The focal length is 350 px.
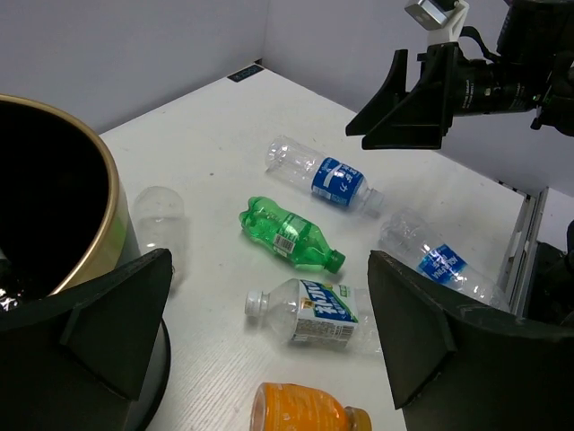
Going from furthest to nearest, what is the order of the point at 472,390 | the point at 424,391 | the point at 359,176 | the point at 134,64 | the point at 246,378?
the point at 134,64 > the point at 359,176 > the point at 246,378 > the point at 424,391 > the point at 472,390

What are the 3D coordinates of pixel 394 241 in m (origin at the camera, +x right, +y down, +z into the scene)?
(0.178, 0.036, 0.551)

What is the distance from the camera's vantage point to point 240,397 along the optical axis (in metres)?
0.388

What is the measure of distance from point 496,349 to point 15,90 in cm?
63.4

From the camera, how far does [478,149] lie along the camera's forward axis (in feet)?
2.500

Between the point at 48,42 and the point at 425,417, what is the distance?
62.8cm

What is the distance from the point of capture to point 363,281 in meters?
0.513

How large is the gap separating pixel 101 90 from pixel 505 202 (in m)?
0.776

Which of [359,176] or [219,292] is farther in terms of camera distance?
[359,176]

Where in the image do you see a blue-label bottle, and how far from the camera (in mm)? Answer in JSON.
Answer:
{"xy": [327, 180], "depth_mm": 574}

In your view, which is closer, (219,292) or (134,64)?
(219,292)

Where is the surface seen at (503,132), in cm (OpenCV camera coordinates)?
(45.9, -17.7, 71.6)

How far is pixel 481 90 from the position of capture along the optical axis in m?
0.344

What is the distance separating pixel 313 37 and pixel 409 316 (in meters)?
0.870

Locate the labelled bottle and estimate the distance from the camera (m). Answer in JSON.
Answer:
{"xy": [309, 312], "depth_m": 0.398}

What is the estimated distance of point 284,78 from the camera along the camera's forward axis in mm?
878

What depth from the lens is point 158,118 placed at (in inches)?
27.48

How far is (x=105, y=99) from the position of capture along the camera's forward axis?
621 mm

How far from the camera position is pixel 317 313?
398mm
